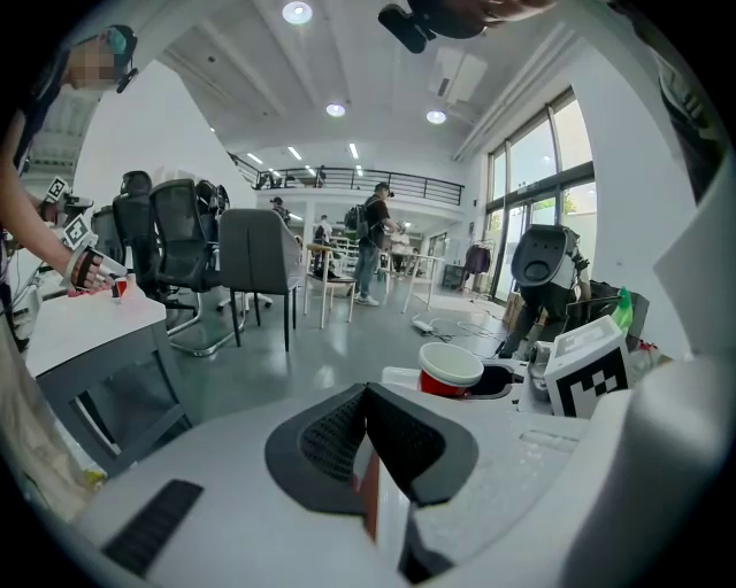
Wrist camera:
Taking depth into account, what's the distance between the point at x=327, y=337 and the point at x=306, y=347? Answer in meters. 0.21 meters
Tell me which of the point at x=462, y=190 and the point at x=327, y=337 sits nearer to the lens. The point at x=327, y=337
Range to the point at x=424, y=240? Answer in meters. 6.20 meters
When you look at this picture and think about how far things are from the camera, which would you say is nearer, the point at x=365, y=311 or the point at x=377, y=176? The point at x=365, y=311
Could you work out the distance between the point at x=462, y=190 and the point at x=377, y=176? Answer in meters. 2.82 meters
